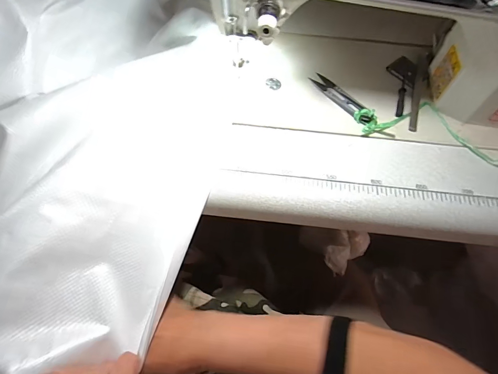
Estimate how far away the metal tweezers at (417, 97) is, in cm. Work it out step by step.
Opposite edges: (424, 53), (410, 131)
True size across the view ~ 10.3 cm
Size in the image = sqrt((424 - 410)**2 + (131 - 53)**2) = 79 px
Focal length ~ 340 px
Depth = focal length * true size / size in the image = 340 * 10.3 / 79 = 44.3 cm
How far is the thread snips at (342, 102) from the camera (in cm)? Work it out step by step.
Opposite edges: (308, 77), (370, 122)
True size across the view ~ 9.7 cm
Size in the image = sqrt((370 - 308)**2 + (122 - 77)**2) = 77 px
Depth = focal length * true size / size in the image = 340 * 9.7 / 77 = 42.8 cm
